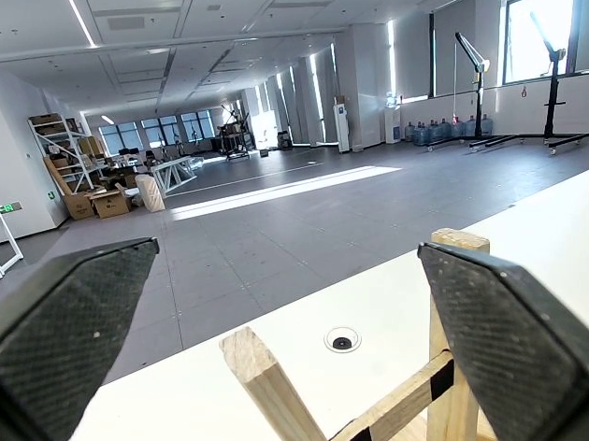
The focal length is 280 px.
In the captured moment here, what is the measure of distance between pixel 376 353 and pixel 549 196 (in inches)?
30.49

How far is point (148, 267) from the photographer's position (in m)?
0.092

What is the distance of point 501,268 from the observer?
6.2cm

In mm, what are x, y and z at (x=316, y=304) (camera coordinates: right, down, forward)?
(42, 161, 535)

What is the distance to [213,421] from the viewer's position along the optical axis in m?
0.346

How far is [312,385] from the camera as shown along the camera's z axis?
373 mm

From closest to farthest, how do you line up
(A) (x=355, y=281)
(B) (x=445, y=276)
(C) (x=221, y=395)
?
(B) (x=445, y=276), (C) (x=221, y=395), (A) (x=355, y=281)

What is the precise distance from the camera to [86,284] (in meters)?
0.064

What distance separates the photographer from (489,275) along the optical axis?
2.47 inches

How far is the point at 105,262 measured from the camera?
0.071 meters

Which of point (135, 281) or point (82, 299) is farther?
point (135, 281)

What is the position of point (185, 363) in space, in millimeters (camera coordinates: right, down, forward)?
(-175, 231, 445)

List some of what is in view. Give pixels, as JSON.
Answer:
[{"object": "crossbar", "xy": [399, 406]}]

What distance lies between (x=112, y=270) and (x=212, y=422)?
0.368m

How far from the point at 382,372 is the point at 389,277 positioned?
0.235m

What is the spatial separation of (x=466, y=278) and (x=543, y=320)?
0.85 inches

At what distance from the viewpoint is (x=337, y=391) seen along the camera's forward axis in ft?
1.178

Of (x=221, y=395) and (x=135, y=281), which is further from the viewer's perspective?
(x=221, y=395)
